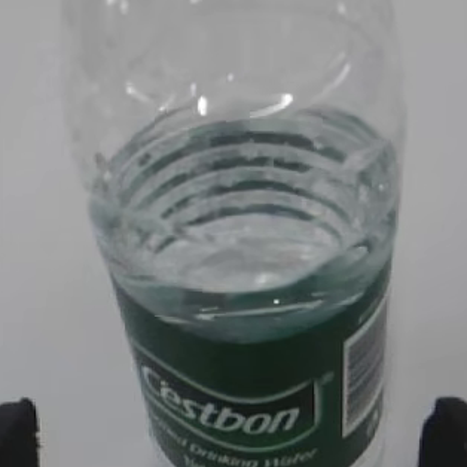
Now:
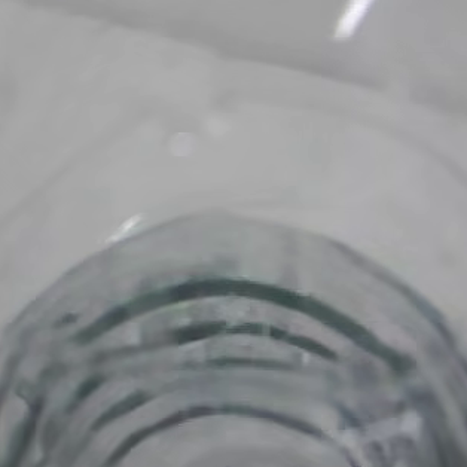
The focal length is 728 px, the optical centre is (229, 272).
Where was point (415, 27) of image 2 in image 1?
out of view
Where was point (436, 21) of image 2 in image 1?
out of view
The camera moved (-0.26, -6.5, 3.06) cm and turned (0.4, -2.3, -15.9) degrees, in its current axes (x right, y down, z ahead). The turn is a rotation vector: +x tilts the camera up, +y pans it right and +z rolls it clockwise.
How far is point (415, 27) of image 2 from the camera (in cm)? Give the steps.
Same point in image 1: out of view, so can't triangulate
Estimated depth: about 38.4 cm
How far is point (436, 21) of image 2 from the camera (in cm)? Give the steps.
Same point in image 1: out of view, so can't triangulate
Estimated depth: about 38.1 cm
